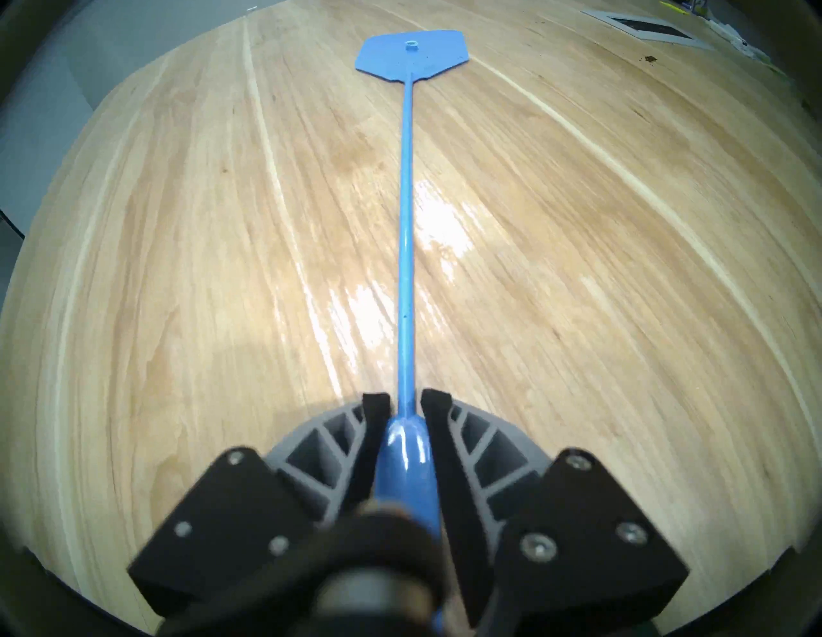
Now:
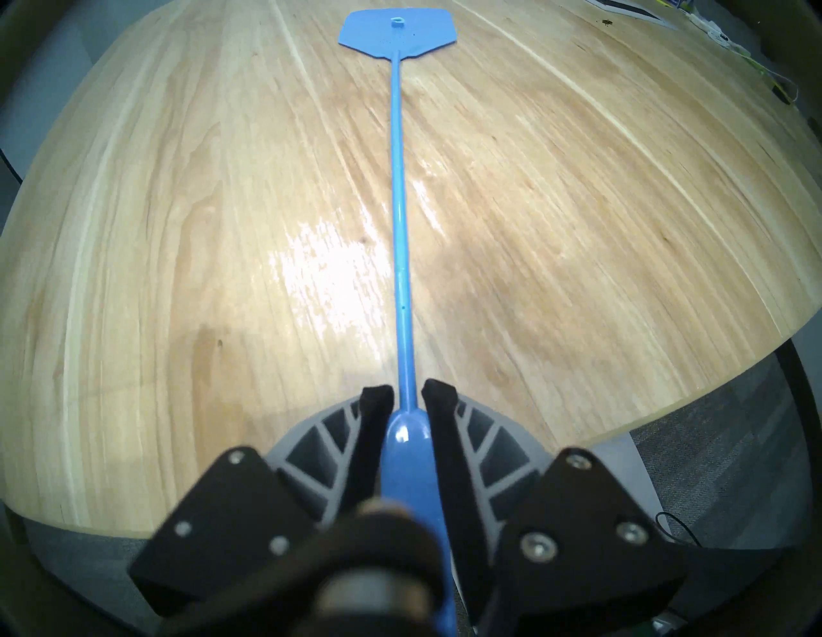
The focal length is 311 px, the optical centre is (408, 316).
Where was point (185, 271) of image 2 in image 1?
hidden
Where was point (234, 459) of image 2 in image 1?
on the gripper
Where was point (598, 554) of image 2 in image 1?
on the gripper
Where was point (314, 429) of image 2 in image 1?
on the gripper
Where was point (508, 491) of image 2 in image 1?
on the gripper
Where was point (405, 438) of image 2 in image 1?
moved
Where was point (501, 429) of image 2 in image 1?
on the gripper
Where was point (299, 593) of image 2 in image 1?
on the gripper
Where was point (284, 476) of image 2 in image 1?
on the gripper
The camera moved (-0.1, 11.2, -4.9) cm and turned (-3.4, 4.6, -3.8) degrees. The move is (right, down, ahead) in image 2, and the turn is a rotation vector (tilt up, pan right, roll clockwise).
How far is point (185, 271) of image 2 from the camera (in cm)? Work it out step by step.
Same point in image 1: hidden, so can't triangulate
Estimated depth ~ 14.0 cm
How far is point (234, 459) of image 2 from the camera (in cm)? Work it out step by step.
Same point in image 1: it moves with the camera, so can't triangulate
Estimated depth ~ 7.4 cm
